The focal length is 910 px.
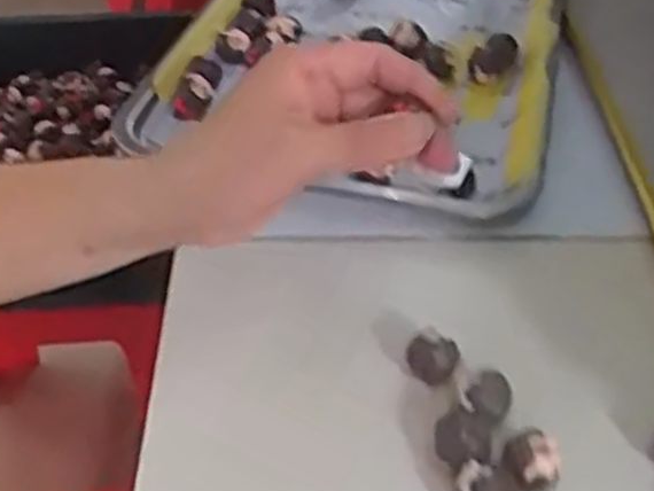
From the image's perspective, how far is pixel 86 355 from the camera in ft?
4.674

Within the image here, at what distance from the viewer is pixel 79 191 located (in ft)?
1.233

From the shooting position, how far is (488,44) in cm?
64.3

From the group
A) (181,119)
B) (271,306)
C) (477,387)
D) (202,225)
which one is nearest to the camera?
(202,225)

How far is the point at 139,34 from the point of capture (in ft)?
3.695

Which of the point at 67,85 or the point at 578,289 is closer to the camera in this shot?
the point at 578,289

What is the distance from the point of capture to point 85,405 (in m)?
1.415

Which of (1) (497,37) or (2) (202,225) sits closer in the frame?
(2) (202,225)

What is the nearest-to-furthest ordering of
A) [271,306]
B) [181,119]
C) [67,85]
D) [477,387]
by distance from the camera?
[477,387], [271,306], [181,119], [67,85]

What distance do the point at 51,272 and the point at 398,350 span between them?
17.0 cm

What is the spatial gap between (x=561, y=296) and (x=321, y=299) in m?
0.128

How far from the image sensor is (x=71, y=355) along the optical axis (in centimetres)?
142.6

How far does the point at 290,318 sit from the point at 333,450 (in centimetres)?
8.1

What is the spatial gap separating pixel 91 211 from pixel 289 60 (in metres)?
0.104

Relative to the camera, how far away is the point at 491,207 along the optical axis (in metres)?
0.513

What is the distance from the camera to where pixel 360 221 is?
0.520 meters

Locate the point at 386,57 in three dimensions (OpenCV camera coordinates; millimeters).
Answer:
(25, -80, 385)

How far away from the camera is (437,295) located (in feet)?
1.613

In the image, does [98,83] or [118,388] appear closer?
[98,83]

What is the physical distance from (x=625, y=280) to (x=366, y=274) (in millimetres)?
139

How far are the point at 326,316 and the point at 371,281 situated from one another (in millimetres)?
37

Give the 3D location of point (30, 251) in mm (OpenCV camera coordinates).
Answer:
(-125, 3, 385)

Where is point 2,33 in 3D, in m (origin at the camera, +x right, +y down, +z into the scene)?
(-0.404, -0.264, 1.119)
